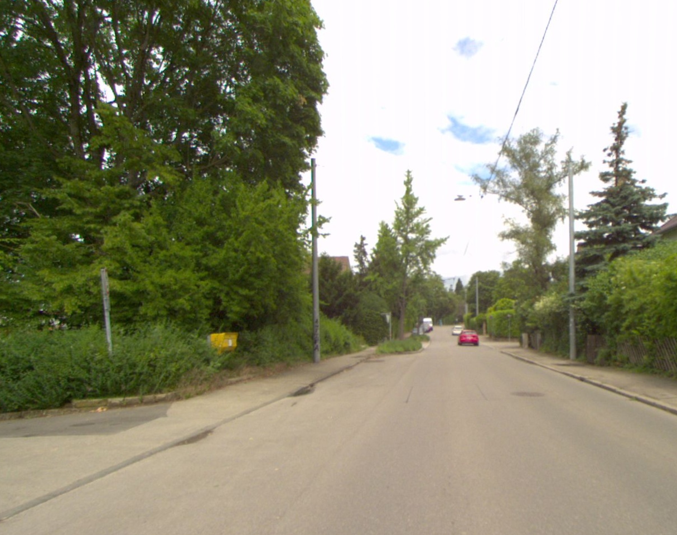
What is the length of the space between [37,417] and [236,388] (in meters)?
4.67

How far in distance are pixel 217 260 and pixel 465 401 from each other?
27.0 feet

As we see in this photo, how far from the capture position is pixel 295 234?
16.9 m

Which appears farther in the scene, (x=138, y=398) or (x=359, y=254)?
(x=359, y=254)

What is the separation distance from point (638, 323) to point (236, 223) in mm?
12518

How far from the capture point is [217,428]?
9.32 meters

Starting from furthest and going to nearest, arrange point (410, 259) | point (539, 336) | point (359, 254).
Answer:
point (359, 254), point (410, 259), point (539, 336)

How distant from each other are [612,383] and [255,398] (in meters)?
9.57

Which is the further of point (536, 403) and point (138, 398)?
point (138, 398)

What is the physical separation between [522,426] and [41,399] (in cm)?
957

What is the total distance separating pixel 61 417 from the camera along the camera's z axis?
441 inches

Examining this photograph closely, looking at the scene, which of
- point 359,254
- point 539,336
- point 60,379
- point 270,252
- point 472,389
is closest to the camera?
point 60,379

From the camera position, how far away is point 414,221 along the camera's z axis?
34078 millimetres

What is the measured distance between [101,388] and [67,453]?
3.33 meters

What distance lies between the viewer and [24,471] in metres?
6.96

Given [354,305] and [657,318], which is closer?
[657,318]

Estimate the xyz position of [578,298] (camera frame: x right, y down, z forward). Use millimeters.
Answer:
(10607, 1290, 20752)

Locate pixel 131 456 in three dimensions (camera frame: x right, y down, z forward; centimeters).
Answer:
(-281, 270, 756)

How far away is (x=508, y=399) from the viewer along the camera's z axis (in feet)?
35.5

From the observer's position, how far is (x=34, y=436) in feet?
31.4

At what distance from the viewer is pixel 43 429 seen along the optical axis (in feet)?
33.7

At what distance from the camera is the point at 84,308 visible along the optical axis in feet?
44.9

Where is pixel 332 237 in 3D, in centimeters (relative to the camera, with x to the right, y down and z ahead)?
(0, -89, 1649)
